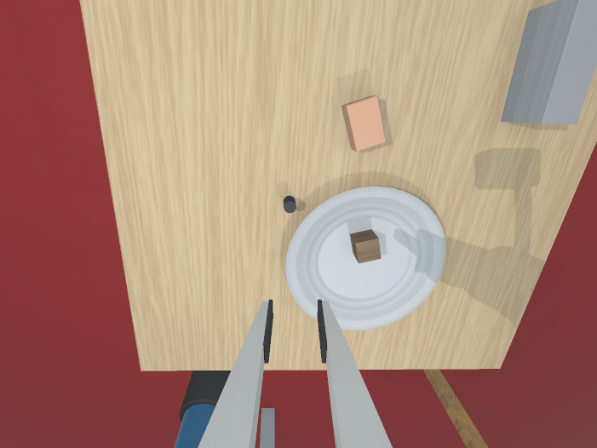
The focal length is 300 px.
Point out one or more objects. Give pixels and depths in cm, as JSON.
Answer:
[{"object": "block", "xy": [364, 123], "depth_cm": 36.6}, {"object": "plate", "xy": [372, 282], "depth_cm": 48.8}, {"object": "cap", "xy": [289, 204], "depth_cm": 40.3}]

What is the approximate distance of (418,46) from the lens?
0.370 meters

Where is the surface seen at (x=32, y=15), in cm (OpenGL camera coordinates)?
(-90.3, 70.6, -100.6)

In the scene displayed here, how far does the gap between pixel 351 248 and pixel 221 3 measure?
0.357m

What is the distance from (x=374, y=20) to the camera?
35.6 cm

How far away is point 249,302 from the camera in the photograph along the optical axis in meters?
0.490

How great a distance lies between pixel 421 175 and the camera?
431 mm

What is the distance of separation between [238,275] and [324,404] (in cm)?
169.0

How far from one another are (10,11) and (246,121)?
123.4 centimetres

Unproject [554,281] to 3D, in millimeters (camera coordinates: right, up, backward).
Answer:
(1367, -307, -1584)

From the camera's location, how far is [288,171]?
1.361 ft

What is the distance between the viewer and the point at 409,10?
0.355m

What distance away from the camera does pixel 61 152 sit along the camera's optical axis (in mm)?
1170

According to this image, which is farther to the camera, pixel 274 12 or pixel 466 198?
pixel 466 198

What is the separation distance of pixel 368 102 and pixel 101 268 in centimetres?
145.7

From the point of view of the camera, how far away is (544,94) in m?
0.344

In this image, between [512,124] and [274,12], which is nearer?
[274,12]

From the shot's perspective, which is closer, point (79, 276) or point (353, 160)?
point (353, 160)
